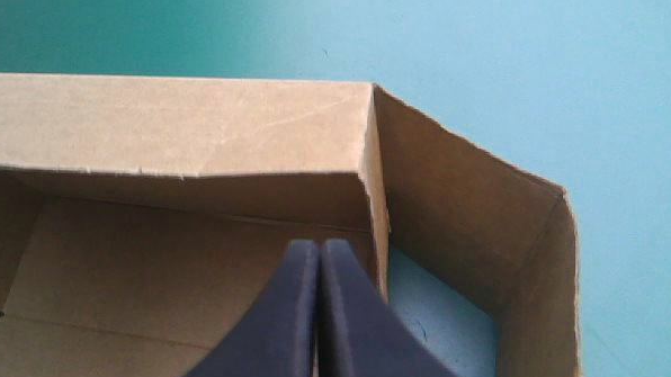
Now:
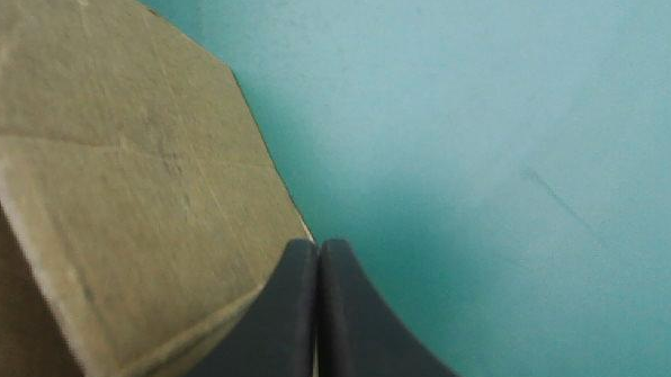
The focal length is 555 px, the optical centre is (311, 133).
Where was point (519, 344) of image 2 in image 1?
out of view
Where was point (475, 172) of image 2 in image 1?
hidden
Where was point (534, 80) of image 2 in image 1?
[591, 270]
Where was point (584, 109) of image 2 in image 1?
[624, 293]
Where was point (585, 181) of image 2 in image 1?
[627, 340]
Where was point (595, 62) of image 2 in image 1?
[629, 265]
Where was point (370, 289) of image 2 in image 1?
on the gripper
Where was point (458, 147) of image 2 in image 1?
hidden
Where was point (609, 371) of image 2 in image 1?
out of view
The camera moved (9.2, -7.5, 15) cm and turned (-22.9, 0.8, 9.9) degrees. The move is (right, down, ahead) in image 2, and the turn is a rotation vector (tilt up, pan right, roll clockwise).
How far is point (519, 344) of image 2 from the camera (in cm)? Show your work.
In image 1: out of view, so can't triangulate
Depth by eye ≈ 23.5 cm
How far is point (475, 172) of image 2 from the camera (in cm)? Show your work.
In image 1: hidden, so can't triangulate
Depth by eye ≈ 24.7 cm
